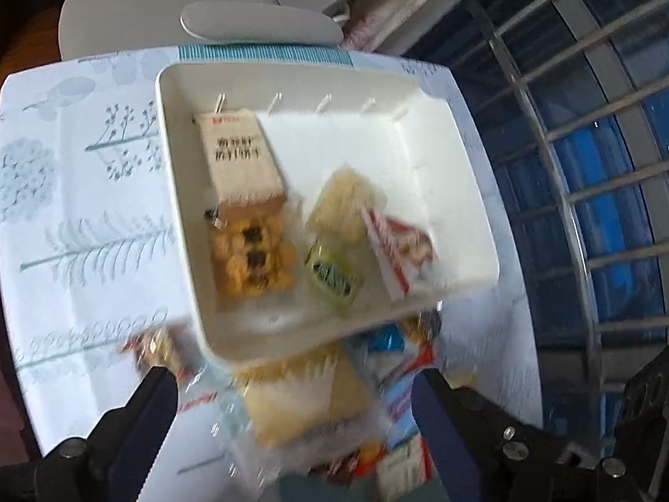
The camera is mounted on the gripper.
Guess the length of the green packet at <338, 282>. Report lengths in meters. Leave out the unit.

0.065

The green packet at <338, 282> — depth? Report lengths in meters. Leave out the unit.

0.366

In this picture, how far from the camera is the red-and-white packet at <402, 249>? Report lengths in meters. Leave out the unit.

0.351

